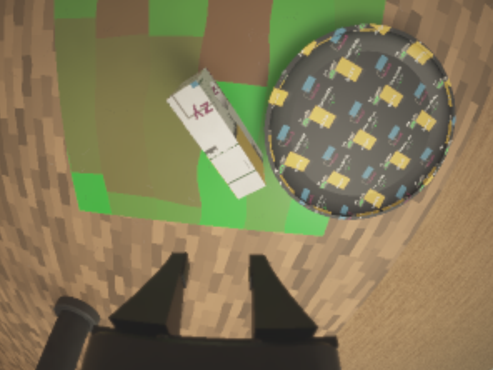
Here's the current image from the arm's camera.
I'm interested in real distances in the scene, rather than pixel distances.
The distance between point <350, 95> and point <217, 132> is 13.2 cm.
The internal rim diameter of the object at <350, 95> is 19.5 cm.
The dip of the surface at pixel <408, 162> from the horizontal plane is 2°.
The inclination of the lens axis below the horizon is 59°.
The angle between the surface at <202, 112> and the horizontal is 1°.
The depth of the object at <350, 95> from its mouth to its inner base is 1.1 cm.
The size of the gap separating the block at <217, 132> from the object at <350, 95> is 0.5 cm.
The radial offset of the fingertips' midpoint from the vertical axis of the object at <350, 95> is 13.3 cm.
